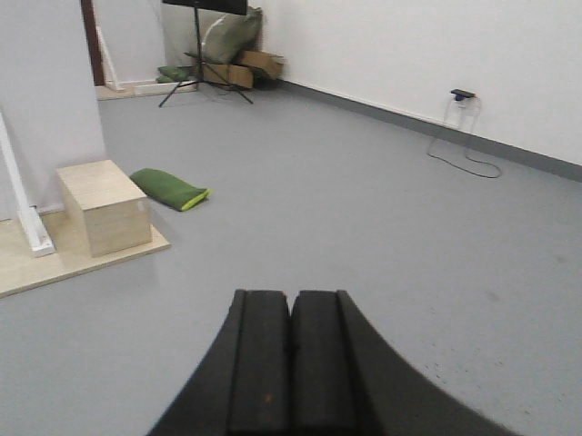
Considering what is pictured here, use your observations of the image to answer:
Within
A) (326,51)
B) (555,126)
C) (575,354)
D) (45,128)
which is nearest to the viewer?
(575,354)

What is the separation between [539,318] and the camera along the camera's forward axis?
1509 mm

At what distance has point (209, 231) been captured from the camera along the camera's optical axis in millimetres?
2004

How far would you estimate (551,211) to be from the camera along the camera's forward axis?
88.10 inches

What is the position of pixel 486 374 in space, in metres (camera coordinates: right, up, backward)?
(0.563, -0.483, -1.288)

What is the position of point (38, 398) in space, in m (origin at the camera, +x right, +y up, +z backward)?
(-0.656, -0.508, -1.189)

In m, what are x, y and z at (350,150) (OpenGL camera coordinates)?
(0.412, 0.369, -3.007)

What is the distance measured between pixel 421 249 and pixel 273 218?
0.681 metres

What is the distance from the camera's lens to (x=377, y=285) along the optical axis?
1.656 meters

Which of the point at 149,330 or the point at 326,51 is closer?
the point at 149,330

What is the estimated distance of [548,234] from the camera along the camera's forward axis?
2022 millimetres

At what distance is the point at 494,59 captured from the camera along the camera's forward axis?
2.809 m

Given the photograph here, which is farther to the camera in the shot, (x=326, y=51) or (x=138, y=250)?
(x=326, y=51)

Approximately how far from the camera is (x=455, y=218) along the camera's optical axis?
2.154 meters

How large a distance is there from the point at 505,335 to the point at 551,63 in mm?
1849

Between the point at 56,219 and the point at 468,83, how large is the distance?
258.0 centimetres

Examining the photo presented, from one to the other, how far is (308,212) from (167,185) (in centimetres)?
73.5

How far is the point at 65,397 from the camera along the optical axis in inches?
47.00

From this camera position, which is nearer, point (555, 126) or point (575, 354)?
point (575, 354)

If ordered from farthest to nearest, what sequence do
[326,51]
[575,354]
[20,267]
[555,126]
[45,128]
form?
[326,51] → [555,126] → [45,128] → [20,267] → [575,354]

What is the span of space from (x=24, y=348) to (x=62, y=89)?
113.0cm

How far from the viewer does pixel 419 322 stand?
147.8cm

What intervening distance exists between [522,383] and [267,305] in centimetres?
138.8
